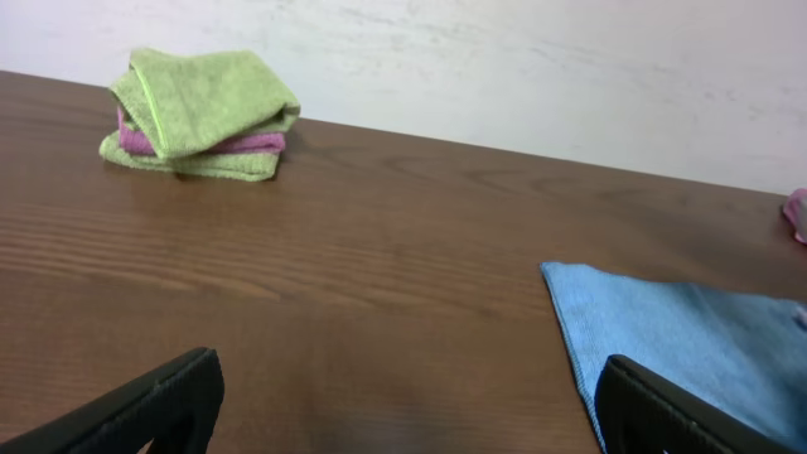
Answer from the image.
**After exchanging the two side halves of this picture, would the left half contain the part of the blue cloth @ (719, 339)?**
yes

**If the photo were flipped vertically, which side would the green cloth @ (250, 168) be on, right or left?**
left

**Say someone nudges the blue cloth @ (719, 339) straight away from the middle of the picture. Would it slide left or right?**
right

